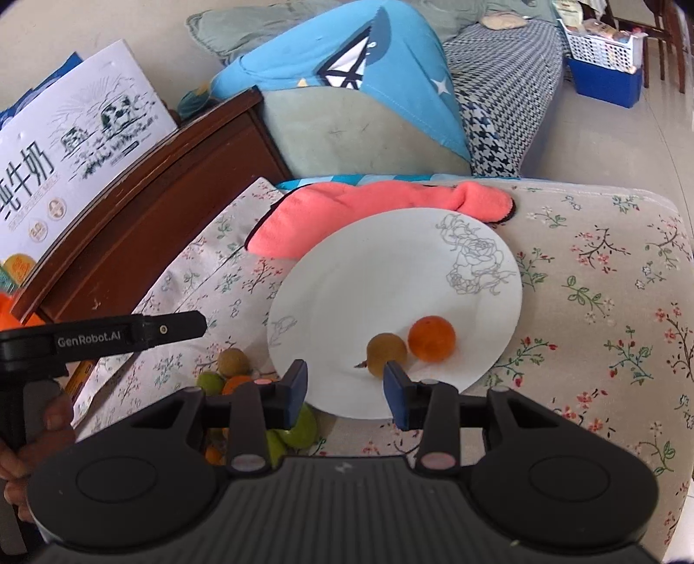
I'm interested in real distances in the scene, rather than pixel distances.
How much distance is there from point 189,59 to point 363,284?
2.627 feet

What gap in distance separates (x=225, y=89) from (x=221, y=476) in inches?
24.18

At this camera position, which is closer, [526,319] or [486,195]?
[526,319]

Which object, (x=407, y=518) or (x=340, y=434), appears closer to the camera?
(x=407, y=518)

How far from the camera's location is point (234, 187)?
1.558 ft

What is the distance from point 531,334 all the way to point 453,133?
0.26 m

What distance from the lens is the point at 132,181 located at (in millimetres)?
338

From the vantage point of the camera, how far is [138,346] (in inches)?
5.88

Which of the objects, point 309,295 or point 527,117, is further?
point 527,117

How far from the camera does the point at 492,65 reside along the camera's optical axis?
0.52 meters

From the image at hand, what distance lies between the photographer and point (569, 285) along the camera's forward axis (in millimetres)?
200

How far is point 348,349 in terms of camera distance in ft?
0.78

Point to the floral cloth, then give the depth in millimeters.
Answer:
(607, 303), 175 millimeters

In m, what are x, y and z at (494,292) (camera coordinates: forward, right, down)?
(0.210, 0.107, 0.000)

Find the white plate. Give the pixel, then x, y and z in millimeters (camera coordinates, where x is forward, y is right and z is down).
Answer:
(369, 277), at (279, 24, -12)

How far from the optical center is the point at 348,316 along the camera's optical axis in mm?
259

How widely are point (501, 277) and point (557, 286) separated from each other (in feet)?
0.16

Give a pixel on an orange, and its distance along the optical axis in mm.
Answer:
[431, 339], 188 mm

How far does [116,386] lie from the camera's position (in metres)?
0.34

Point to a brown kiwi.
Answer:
(385,354)

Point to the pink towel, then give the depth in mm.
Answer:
(347, 208), 343 mm

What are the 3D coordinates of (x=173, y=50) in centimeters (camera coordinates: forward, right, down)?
(57.4, -43.6, -62.6)
